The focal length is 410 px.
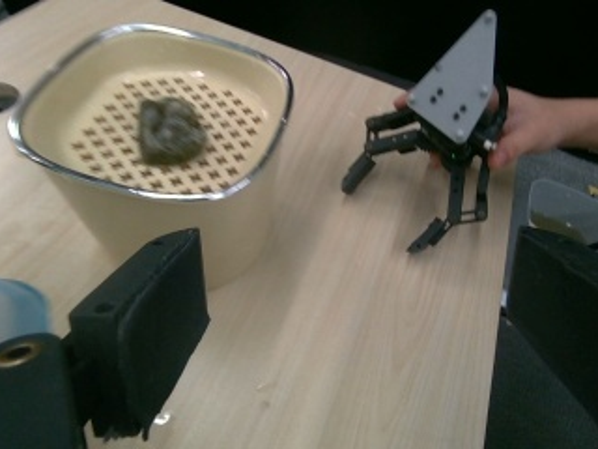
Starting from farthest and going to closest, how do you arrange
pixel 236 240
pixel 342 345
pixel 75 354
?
pixel 342 345 > pixel 236 240 > pixel 75 354

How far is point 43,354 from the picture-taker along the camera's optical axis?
0.209 ft

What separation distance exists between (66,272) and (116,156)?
12.0 cm

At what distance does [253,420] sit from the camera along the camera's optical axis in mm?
271

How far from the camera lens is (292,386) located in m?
0.286

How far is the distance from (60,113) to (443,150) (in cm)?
28.3

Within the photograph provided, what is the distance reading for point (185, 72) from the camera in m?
0.302

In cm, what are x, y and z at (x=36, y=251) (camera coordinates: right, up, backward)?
(-20.4, -2.1, -32.3)

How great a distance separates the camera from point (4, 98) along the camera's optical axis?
0.419m

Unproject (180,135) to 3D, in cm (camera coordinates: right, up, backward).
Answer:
(-7.2, 5.4, -25.1)

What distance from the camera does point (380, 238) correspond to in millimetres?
366

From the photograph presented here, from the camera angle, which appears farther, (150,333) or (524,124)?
(524,124)

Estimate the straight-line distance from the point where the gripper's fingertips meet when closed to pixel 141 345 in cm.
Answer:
6.1

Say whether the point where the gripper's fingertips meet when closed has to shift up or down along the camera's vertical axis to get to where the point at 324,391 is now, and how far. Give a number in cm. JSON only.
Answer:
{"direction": "down", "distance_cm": 11.1}

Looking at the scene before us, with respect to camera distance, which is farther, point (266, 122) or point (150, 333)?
point (266, 122)

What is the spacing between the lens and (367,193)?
394 millimetres

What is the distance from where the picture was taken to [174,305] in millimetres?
84

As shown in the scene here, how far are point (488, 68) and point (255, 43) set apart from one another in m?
0.324

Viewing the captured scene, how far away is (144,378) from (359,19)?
0.650 m

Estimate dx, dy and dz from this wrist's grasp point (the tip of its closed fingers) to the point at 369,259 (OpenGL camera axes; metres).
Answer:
(0.046, -0.023, -0.239)

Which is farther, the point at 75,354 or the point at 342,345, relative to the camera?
the point at 342,345

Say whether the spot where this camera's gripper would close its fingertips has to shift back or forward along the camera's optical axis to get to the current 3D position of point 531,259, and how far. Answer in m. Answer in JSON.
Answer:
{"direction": "back", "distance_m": 0.027}

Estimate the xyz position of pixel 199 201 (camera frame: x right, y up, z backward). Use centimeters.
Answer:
(-5.1, 1.2, -21.2)

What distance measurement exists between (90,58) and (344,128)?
255 millimetres

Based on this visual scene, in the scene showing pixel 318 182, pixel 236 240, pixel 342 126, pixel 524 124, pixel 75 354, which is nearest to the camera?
pixel 75 354

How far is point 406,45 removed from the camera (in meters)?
0.615

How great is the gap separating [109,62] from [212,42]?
7.1 centimetres
